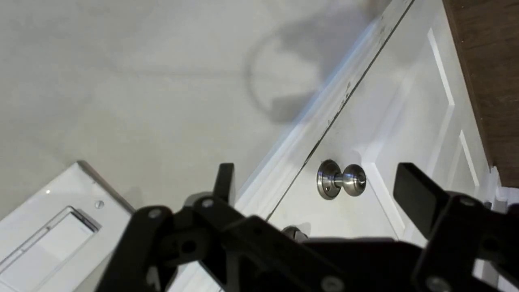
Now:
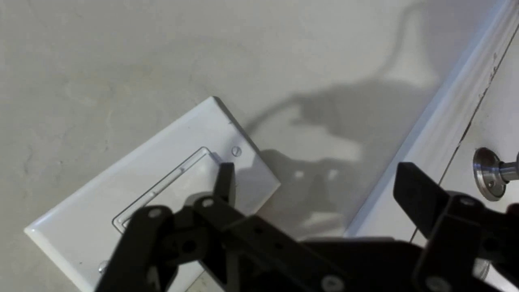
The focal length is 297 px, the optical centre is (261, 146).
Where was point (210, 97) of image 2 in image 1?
[74, 163]
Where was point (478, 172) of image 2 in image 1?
[319, 180]
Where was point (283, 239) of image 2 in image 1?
on the gripper
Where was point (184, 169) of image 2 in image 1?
[50, 227]
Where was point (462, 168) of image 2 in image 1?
[305, 182]
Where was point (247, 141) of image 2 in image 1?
[109, 194]
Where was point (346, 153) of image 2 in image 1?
[202, 186]
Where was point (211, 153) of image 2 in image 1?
[75, 210]
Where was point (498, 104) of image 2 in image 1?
[348, 121]
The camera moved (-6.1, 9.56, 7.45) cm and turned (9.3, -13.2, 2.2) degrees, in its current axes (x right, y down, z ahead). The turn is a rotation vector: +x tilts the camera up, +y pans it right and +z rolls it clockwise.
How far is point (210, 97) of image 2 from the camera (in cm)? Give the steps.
Match in image 1: (74, 163)
Lens distortion: small
Without the rotation = (74, 163) rotated by (-9.3, 13.2, -2.2) degrees = (157, 213)
Shift in y = 213 − 97 = 116 px
Pixels from centre = 213 − 146 = 67 px
Depth = (focal length × move down − pixels from centre × move ahead) ÷ shift = (297 × 9.56 − 67 × 7.45) ÷ 116 = (2839.32 − 499.15) ÷ 116 = 2340.17 ÷ 116 = 20.2 cm
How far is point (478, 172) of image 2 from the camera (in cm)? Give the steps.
Match in image 1: (319, 180)
Lens distortion: small
Without the rotation = (319, 180) rotated by (-9.3, 13.2, -2.2) degrees = (401, 231)
Shift in x = 401 − 478 = -77 px
Pixels from centre = 401 − 261 = 140 px
Depth = (focal length × move right − pixels from centre × move ahead) ÷ shift = (297 × (-6.1) − 140 × 7.45) ÷ (-77) = (-1811.7 − 1043) ÷ (-77) = -2854.7 ÷ (-77) = 37.1 cm
